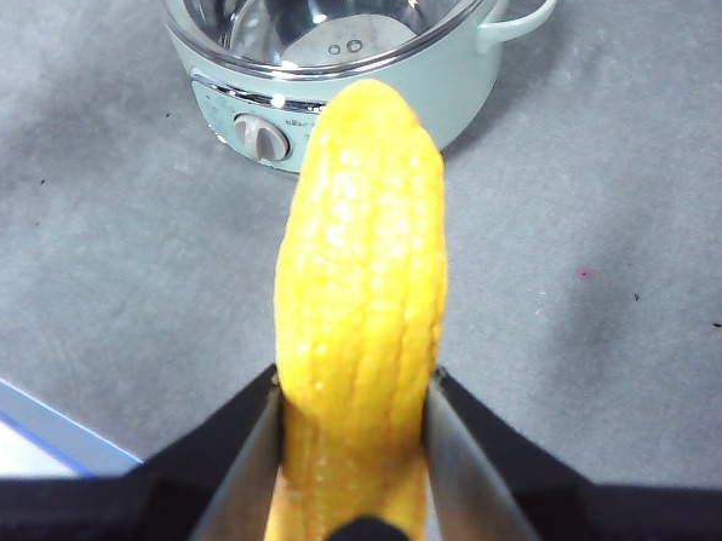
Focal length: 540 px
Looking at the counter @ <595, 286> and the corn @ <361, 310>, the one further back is the counter.
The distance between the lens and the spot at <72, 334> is 42 cm.
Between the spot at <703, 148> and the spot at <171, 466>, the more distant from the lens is the spot at <703, 148>.
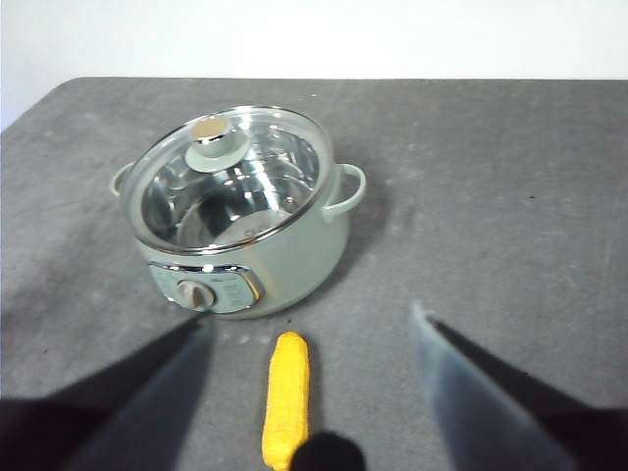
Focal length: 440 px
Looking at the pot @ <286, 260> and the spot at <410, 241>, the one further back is the spot at <410, 241>.
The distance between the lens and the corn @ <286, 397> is 41 cm.
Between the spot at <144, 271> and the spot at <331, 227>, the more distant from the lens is the spot at <144, 271>.
